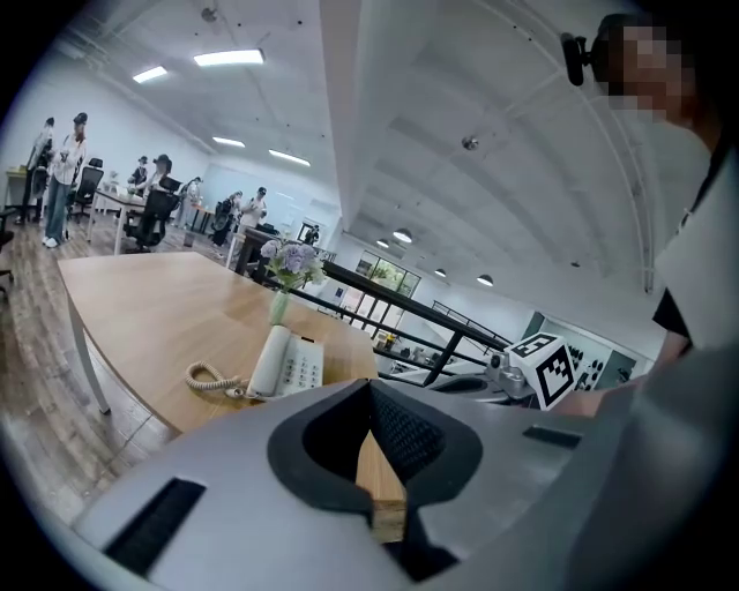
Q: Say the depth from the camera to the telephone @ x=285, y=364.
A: 1.3 feet or so.
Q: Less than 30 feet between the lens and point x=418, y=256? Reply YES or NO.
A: YES
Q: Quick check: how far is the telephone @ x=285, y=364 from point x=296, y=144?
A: Somewhere around 16.7 feet.
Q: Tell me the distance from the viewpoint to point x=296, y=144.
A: Point x=296, y=144 sits about 10.8 feet away.
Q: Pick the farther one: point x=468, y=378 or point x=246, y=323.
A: Point x=246, y=323 is further.
